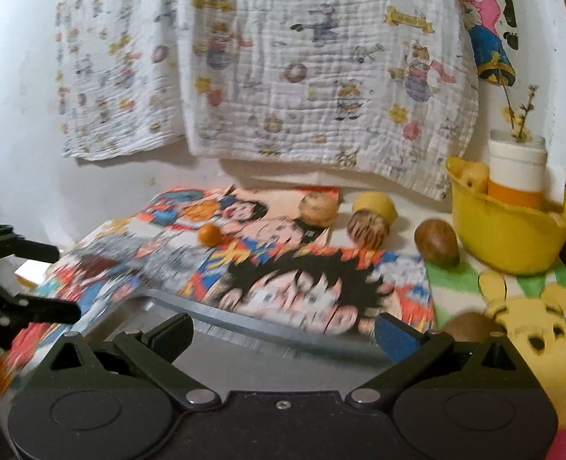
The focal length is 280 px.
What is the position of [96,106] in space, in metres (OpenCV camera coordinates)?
(-0.455, -0.313, 0.535)

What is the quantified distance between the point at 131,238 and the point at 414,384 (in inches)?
17.50

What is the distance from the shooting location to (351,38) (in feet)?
1.101

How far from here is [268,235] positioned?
1.314 feet

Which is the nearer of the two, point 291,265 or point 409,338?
point 409,338

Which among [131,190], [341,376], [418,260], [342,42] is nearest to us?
[341,376]

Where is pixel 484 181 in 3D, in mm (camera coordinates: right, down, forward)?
(261, -68, 296)

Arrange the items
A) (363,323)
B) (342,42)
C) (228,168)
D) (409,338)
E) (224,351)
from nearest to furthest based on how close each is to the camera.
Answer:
(409,338) < (224,351) < (363,323) < (342,42) < (228,168)

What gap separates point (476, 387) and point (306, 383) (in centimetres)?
16.1

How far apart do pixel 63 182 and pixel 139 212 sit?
549mm

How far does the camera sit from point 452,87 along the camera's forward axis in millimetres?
305

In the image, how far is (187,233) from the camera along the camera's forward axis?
1.373ft

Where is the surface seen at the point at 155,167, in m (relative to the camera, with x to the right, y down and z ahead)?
(-0.287, -0.144, 0.582)

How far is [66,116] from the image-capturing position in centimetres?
57.9

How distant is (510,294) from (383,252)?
0.558 ft

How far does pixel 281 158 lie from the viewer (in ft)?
1.467

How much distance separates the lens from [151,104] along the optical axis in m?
0.470

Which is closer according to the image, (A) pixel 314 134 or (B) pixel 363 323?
(B) pixel 363 323

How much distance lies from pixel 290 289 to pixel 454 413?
0.248 metres

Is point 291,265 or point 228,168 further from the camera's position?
point 228,168

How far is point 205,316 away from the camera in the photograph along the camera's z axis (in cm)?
24.7

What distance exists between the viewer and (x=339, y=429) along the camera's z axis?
0.142ft

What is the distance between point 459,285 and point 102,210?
2.862ft
